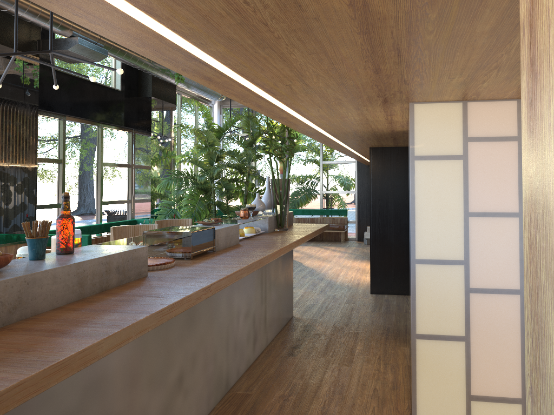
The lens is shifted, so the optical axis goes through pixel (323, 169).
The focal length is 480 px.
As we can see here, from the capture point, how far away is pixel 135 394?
2307mm

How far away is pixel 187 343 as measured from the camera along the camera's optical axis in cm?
286

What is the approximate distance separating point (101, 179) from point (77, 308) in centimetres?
743

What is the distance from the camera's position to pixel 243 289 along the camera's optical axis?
383 centimetres

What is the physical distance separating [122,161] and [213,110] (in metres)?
4.58

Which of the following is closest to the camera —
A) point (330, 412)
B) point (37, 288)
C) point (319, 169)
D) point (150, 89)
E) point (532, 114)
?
point (532, 114)

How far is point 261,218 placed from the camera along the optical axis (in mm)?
4382

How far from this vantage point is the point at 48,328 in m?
1.54

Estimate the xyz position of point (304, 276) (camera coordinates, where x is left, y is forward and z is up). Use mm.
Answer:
(302, 7901, -1767)

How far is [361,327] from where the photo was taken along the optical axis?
16.6ft

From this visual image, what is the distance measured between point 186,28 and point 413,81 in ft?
4.06

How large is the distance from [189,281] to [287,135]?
11205 mm

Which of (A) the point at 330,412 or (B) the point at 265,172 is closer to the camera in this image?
(A) the point at 330,412

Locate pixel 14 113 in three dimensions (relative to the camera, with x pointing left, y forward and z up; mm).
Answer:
(3978, 6192, 722)

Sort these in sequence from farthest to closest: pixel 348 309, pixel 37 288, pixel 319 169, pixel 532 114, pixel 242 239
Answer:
pixel 319 169 → pixel 348 309 → pixel 242 239 → pixel 37 288 → pixel 532 114

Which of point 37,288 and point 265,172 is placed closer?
point 37,288

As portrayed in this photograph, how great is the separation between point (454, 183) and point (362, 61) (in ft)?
4.18

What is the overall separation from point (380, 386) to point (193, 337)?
150 cm

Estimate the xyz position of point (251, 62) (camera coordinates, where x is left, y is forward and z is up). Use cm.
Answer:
(31, 205, 45)

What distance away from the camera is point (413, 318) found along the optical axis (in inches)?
118

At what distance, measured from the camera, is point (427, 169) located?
3017mm

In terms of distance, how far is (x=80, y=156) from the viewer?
8.09 meters

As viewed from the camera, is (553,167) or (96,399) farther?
(96,399)
